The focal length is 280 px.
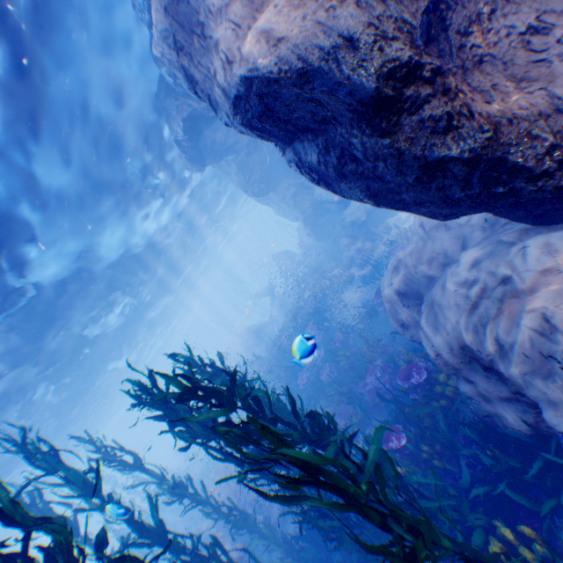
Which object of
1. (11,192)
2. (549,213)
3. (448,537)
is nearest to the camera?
(448,537)

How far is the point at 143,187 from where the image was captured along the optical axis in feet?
45.0

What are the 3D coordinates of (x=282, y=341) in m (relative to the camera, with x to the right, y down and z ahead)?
(0.09, 3.92, 18.30)

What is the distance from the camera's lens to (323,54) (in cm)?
249

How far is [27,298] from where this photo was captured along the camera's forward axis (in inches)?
419

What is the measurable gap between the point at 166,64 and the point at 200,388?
5.35 meters

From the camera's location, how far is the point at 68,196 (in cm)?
959

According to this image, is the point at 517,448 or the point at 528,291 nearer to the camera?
the point at 528,291

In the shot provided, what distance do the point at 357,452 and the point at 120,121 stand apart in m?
12.6

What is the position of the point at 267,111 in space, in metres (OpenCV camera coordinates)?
(-0.16, -1.99, 3.30)

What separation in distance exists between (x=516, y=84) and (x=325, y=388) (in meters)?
12.6

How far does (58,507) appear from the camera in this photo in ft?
150

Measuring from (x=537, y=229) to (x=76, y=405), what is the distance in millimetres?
31003

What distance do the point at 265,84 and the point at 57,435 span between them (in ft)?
104

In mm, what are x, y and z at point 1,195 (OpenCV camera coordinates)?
(-7407, -2267, 7441)

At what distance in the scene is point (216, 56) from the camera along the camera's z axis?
12.1 ft

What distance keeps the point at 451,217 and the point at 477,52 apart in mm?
1829

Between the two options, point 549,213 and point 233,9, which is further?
point 549,213

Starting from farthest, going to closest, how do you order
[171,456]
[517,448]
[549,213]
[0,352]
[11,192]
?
[171,456] > [0,352] > [11,192] > [517,448] > [549,213]

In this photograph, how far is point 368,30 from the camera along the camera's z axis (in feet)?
8.07

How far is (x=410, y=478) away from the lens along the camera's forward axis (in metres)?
4.23

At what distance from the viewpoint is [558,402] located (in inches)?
114

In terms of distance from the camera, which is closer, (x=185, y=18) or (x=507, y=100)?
(x=507, y=100)
